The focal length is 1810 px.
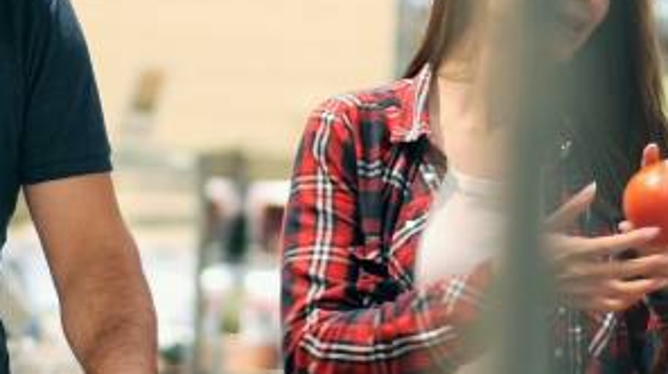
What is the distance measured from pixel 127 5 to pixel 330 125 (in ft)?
12.2

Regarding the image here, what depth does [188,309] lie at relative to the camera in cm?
505

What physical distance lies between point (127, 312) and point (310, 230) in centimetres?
23

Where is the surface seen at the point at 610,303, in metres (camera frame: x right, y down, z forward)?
(0.25, 0.11, 1.65)

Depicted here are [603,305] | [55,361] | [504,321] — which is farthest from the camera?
[55,361]

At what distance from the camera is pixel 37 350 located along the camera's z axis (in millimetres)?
4105

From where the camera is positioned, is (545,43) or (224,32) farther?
(224,32)

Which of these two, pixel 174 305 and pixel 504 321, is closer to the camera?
pixel 504 321

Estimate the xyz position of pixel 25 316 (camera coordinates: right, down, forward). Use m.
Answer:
(-0.72, 0.30, 4.24)

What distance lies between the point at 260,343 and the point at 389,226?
3.40 m

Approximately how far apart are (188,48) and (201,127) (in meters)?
0.28

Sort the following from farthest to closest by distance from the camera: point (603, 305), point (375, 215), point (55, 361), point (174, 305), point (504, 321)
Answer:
point (174, 305), point (55, 361), point (375, 215), point (603, 305), point (504, 321)

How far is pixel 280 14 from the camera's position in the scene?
5668 millimetres

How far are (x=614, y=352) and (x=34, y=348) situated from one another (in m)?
2.44

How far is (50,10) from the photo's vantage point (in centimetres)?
200

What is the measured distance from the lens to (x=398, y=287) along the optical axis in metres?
1.92

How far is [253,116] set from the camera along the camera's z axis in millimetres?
5799

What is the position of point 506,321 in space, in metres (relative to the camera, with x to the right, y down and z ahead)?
(0.09, 0.07, 0.91)

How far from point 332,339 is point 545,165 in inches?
37.4

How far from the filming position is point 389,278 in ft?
6.33

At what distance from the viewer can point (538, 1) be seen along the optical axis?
908 mm

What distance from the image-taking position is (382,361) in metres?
1.82

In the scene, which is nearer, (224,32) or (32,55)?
(32,55)
